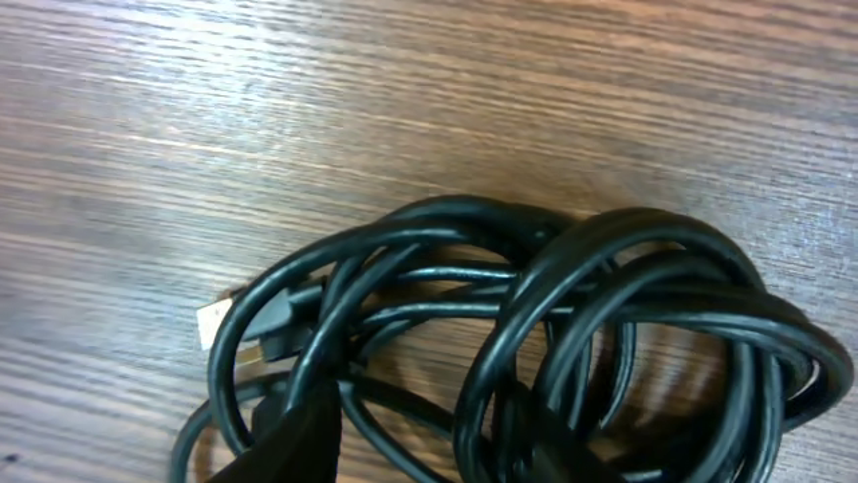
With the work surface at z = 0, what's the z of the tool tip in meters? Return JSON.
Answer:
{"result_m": 0.034}
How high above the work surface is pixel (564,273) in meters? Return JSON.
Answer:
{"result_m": 0.035}
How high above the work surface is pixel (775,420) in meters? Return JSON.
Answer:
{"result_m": 0.023}
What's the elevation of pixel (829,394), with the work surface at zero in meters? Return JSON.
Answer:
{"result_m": 0.023}
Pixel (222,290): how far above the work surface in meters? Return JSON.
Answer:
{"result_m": 0.000}
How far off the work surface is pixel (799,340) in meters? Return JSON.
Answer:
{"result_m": 0.030}
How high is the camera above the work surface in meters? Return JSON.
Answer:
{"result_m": 0.116}
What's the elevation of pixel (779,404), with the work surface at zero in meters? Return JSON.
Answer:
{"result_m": 0.022}
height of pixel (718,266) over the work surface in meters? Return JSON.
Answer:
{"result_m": 0.021}
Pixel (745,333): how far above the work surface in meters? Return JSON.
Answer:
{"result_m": 0.029}
